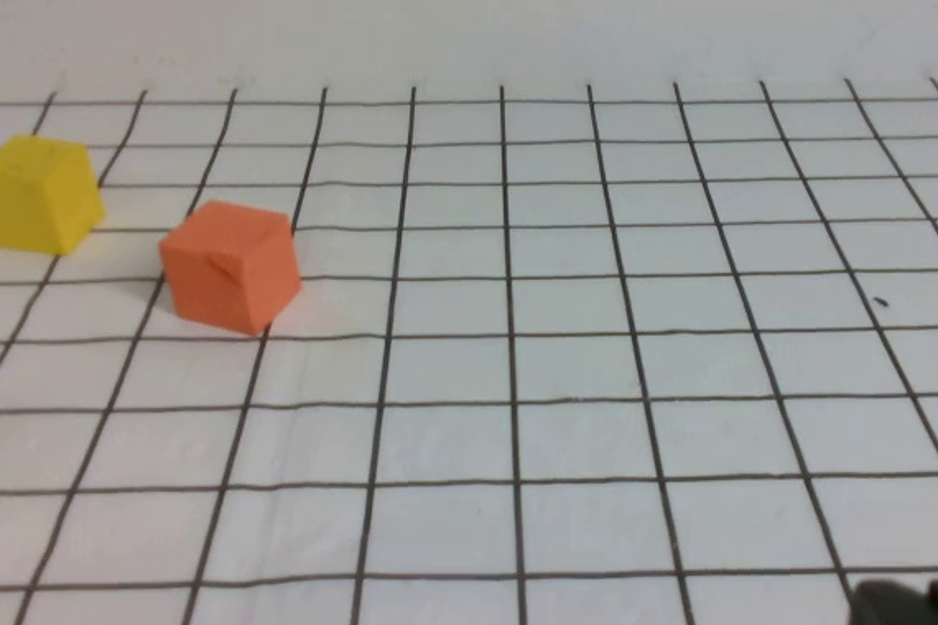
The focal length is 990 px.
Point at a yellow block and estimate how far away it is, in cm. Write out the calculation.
Position in the image: (41, 193)
Endpoints: (52, 140), (52, 254)
Size in the image = 254 − 140 = 114 px
True size ≈ 4.1 cm
Distance from the camera = focal length × true size ÷ size in the image = 990 × 4.1 ÷ 114 = 35.6 cm
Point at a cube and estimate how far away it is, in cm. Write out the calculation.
Position in the image: (232, 267)
Endpoints: (159, 253), (300, 281)
Size in the image = √((300 − 159)² + (281 − 253)²) = 144 px
True size ≈ 4.6 cm
Distance from the camera = focal length × true size ÷ size in the image = 990 × 4.6 ÷ 144 = 31.6 cm
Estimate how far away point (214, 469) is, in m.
0.288
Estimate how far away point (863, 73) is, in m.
0.467
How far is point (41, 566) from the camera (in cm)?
26.3
